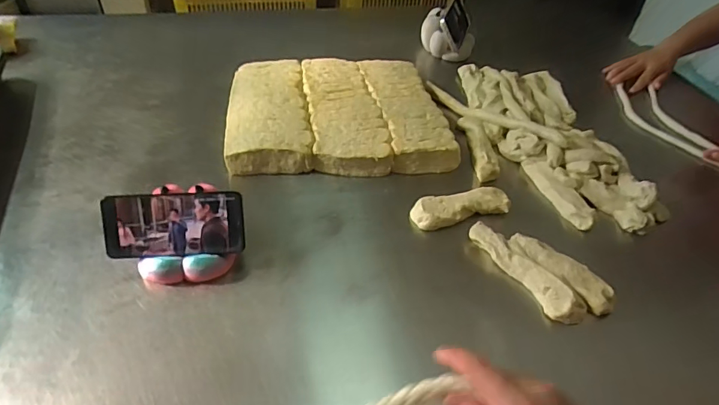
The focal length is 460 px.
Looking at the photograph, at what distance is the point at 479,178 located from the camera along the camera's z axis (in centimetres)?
73.0

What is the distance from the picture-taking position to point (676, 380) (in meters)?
1.451

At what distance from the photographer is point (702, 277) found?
50.48 inches

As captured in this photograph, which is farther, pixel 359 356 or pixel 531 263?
pixel 531 263

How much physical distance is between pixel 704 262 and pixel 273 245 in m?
1.237

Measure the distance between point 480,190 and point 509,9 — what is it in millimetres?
1952

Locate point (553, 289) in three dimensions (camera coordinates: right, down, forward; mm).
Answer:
(235, 105, 562)

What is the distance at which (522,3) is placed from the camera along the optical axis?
2256 mm

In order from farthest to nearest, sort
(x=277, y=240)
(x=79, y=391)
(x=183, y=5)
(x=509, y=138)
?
1. (x=183, y=5)
2. (x=509, y=138)
3. (x=277, y=240)
4. (x=79, y=391)

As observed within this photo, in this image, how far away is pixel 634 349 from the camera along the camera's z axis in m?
1.542

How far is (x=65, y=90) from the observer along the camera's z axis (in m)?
0.850

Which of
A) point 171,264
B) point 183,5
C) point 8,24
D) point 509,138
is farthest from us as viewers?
point 183,5

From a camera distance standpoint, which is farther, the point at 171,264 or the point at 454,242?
the point at 454,242

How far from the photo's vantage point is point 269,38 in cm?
105.2

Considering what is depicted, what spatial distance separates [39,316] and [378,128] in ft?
1.685

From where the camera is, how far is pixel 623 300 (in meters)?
1.543

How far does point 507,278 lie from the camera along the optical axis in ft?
1.954

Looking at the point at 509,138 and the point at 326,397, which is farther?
the point at 509,138

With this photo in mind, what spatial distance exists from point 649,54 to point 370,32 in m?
0.617

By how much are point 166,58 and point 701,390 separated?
1.683m

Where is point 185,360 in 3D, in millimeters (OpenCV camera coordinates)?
(-183, 167, 489)

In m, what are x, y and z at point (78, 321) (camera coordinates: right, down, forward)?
(-0.314, 0.133, 0.518)

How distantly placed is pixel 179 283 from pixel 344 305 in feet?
0.659
